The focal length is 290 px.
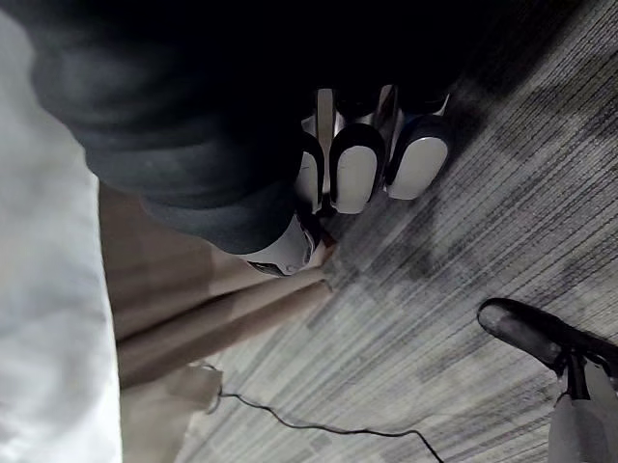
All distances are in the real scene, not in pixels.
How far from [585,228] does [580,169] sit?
9.0 centimetres

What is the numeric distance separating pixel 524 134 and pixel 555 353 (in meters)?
0.37

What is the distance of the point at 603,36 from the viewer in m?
0.36

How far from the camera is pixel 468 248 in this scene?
53.6cm

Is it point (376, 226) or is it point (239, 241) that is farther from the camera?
point (376, 226)

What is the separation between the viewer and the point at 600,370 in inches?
16.98

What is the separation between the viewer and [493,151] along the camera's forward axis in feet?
1.55

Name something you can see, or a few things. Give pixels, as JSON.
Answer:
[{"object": "beige bed skirt", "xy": [192, 319]}]

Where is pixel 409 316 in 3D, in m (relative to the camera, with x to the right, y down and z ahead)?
(0.237, 0.163, 0.634)

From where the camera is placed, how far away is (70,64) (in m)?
0.05

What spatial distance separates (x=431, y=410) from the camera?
66.0 centimetres

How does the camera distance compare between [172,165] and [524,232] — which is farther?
[524,232]

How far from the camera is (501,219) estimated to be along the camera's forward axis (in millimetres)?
494

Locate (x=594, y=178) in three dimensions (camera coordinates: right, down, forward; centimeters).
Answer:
(42.4, -9.2, 41.2)

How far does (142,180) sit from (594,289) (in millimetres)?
627

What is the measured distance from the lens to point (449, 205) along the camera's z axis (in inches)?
21.06

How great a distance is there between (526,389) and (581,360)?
0.401ft

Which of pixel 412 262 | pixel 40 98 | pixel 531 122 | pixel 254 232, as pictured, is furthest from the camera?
pixel 412 262
